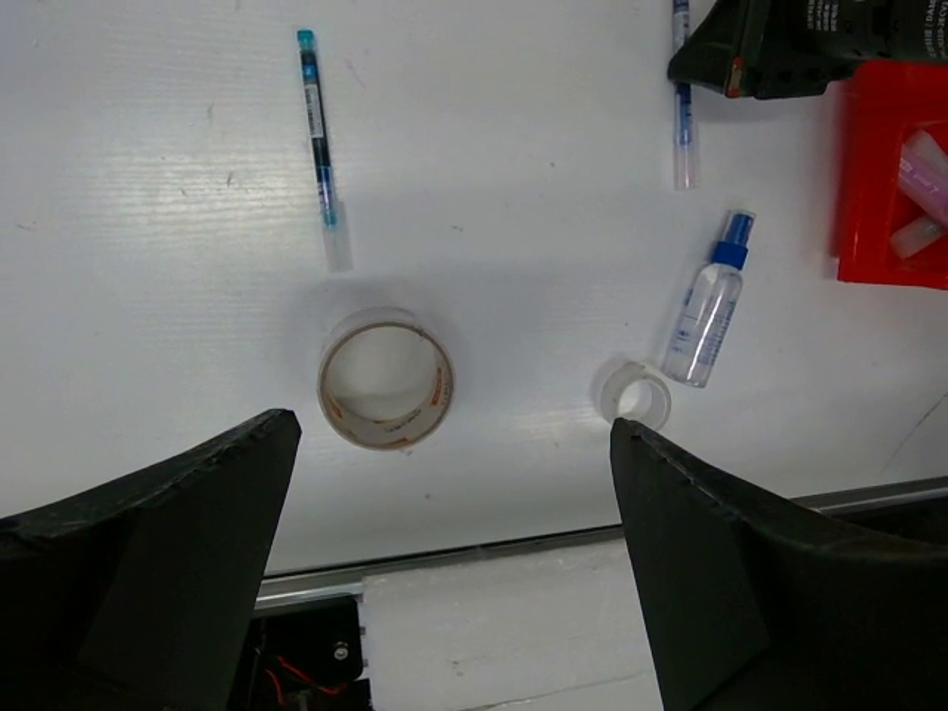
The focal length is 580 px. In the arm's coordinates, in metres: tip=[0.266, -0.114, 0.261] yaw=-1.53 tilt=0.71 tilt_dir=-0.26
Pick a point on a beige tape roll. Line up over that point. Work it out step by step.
Beige tape roll: pixel (393, 430)
Going straight down, the gripper lands at: (378, 316)
Error right in the picture ~ 0.010 m
Error up in the picture ~ -0.080 m
Picture right, in the arm's axes = (cos(yaw), sin(yaw)) = (cos(-1.53), sin(-1.53)) = (0.041, -0.999)
Picture up, in the arm's axes = (-sin(yaw), cos(yaw)) = (0.999, 0.041)
Move = error right * picture right + error up * picture up = 0.010 * (0.041, -0.999) + (-0.080) * (0.999, 0.041) = (-0.080, -0.013) m
Goal = tip + move = (0.266, -0.114) + (-0.080, -0.013) = (0.186, -0.127) m
Length of the move = sqrt((-0.080)**2 + (-0.013)**2) = 0.081 m
Lined up to begin with (within 0.02 m)? 0.081 >= 0.02, so no
